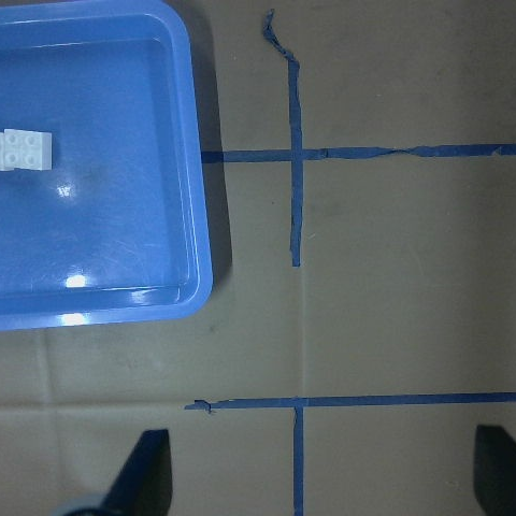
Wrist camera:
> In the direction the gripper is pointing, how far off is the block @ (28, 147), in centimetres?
roughly 27.2 centimetres
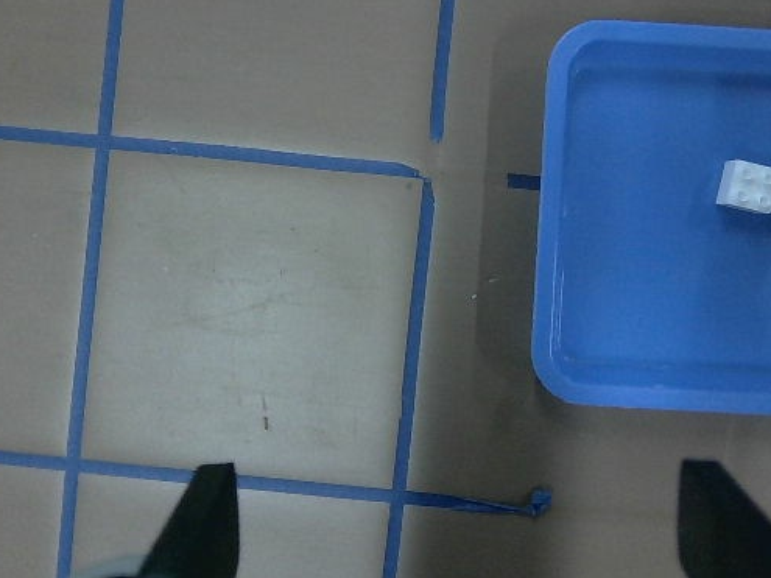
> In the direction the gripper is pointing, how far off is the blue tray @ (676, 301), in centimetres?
roughly 36.1 centimetres
